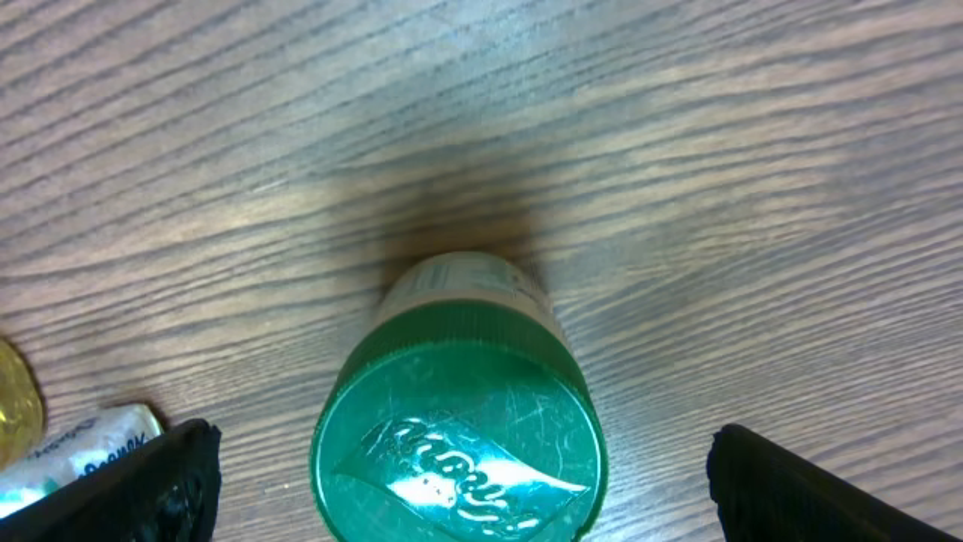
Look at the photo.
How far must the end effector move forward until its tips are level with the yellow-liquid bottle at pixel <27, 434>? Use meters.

0.072

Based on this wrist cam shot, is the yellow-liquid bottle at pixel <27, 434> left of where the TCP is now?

Yes

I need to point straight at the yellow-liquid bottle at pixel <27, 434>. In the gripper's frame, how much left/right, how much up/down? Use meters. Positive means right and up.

[-0.176, -0.066]

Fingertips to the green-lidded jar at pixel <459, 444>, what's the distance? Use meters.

0.007

